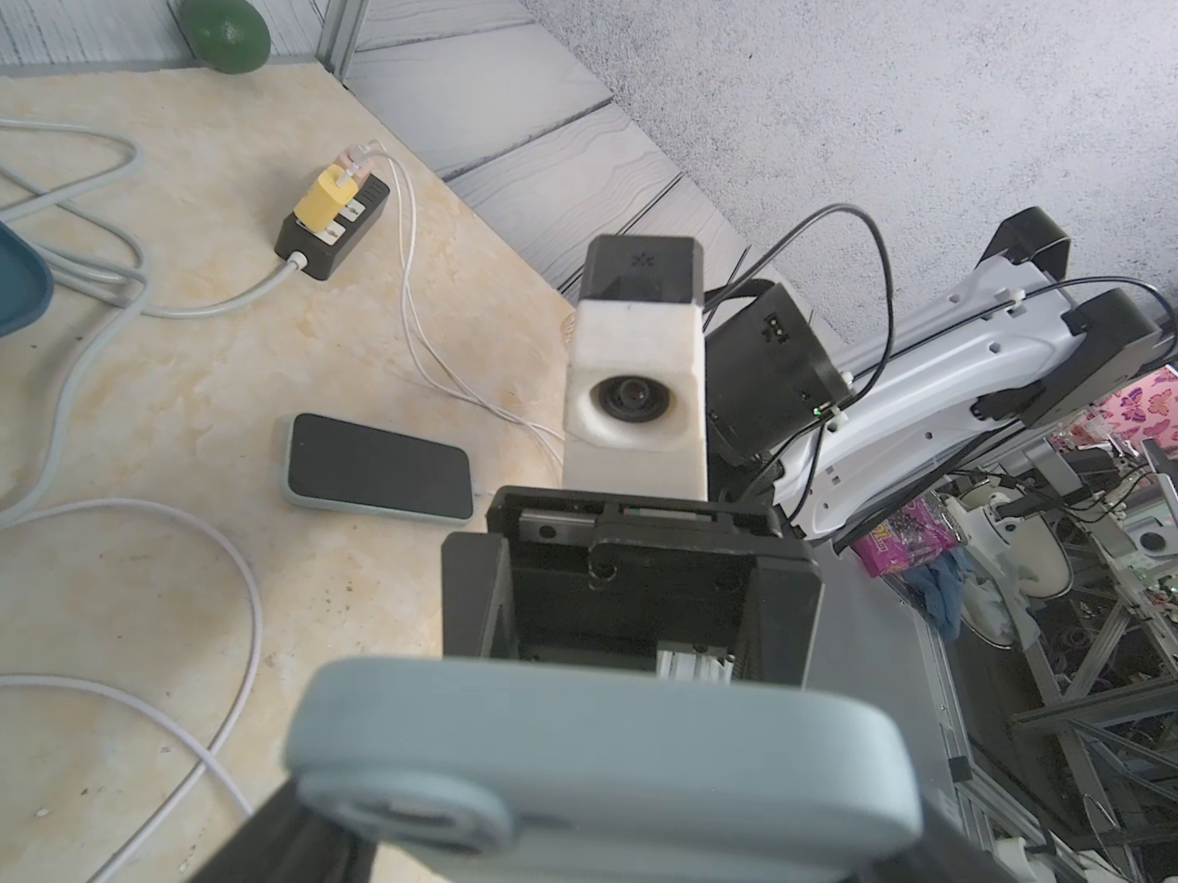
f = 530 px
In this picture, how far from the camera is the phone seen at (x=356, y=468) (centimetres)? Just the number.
40.5
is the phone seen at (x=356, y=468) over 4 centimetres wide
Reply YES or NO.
YES
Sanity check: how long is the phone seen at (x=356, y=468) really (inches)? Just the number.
5.7
